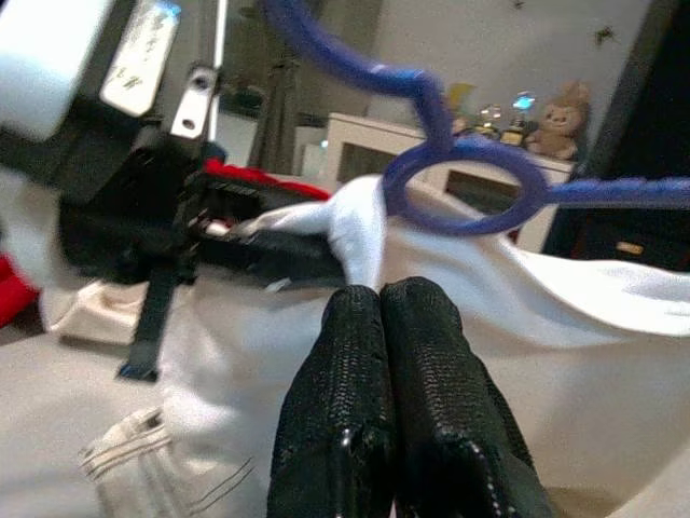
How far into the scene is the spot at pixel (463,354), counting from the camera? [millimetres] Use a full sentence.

From where the picture was taken, the spot at pixel (463,354) is about 65 millimetres away.

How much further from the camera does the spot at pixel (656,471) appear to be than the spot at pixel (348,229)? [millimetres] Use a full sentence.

The depth gap between the spot at pixel (348,229) and the farther spot at pixel (656,471) is 35 millimetres.

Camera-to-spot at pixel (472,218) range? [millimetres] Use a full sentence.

The scene depth at the spot at pixel (472,218) is 124 millimetres.

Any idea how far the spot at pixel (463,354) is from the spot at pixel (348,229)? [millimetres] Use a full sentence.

In the real scene, the spot at pixel (463,354) and the spot at pixel (348,229) are separated by 58 millimetres, point to point.

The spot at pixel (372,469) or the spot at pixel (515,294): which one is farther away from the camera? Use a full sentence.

Checking the spot at pixel (372,469) against the spot at pixel (515,294), the farther from the camera turns out to be the spot at pixel (515,294).

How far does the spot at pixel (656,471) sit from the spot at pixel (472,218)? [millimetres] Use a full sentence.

The distance of the spot at pixel (472,218) from the spot at pixel (656,471) is about 114 millimetres.

